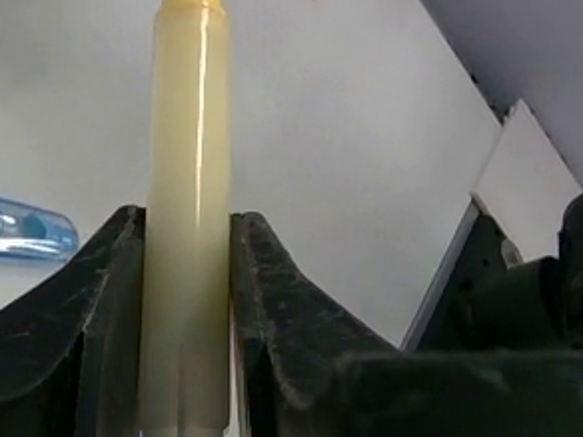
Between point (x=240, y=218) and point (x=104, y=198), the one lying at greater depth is point (x=104, y=198).
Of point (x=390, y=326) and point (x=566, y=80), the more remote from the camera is point (x=566, y=80).
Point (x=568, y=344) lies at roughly 466 mm from the camera.
